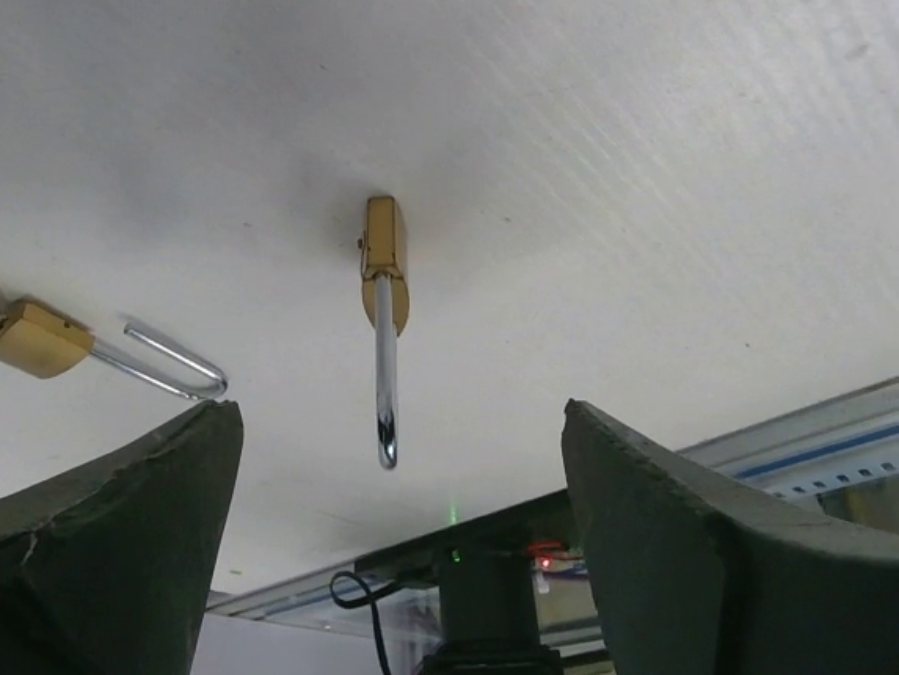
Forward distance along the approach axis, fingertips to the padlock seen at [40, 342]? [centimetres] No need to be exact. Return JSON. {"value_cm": 5}
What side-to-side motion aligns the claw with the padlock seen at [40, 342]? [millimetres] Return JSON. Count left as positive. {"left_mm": 120}
